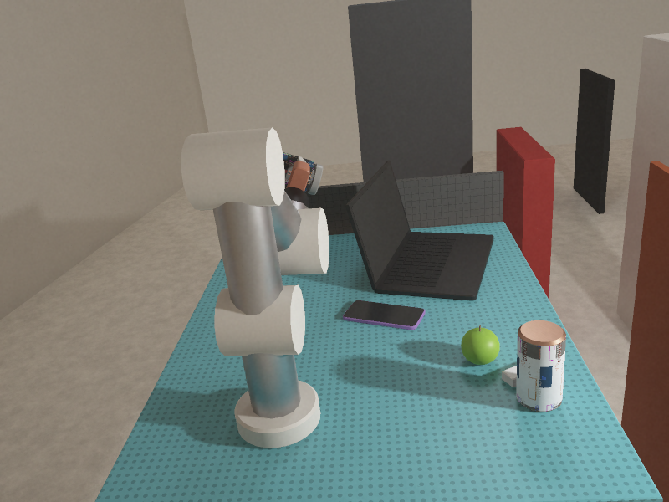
How much farther than the phone at (385,315) is the spot at pixel (82,306) from the camera? I need it in meters. Around 2.32 m deeper.
depth of the can at (540,365)
I need it in meters. Around 0.85 m.
Is the laptop at (412,252) in excess of 0.7 m from the lens? Write 1 for yes and 0 for no. 1
Determine whether the spot at pixel (81,352) is positioned at a distance of less than 2 m from the camera. Write 1 for yes and 0 for no. 0
